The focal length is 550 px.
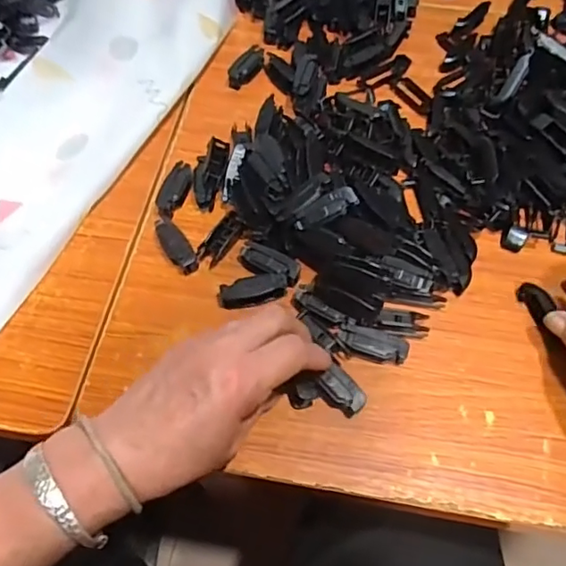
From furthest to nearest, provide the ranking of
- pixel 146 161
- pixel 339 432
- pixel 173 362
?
pixel 146 161
pixel 339 432
pixel 173 362

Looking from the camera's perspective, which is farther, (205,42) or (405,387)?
(205,42)

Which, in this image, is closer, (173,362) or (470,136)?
(173,362)

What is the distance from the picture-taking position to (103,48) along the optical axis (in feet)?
1.687

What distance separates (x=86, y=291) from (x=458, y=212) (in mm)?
302

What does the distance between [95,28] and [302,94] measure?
0.211m

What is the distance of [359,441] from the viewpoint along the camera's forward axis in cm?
36.4

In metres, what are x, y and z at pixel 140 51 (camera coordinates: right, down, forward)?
(-0.132, -0.215, 0.514)

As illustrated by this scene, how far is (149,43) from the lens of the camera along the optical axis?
0.515m

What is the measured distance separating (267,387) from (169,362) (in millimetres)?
57

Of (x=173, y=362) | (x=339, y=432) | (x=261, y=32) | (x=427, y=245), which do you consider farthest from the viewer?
(x=261, y=32)

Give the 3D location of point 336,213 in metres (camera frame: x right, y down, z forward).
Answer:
(0.039, -0.051, 0.403)

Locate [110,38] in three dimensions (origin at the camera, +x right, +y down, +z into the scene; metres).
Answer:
(-0.162, -0.230, 0.520)

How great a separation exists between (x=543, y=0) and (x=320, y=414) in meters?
0.504

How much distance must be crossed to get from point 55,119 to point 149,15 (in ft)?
0.473

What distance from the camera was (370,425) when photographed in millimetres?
370

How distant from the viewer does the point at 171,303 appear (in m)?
0.420

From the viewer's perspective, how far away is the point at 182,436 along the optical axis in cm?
29.1

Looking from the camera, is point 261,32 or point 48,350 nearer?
point 48,350

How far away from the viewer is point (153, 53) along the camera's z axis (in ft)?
1.659

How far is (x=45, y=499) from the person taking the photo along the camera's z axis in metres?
0.272

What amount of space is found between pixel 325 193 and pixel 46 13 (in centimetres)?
38.3

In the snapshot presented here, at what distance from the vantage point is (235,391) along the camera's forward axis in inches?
11.69
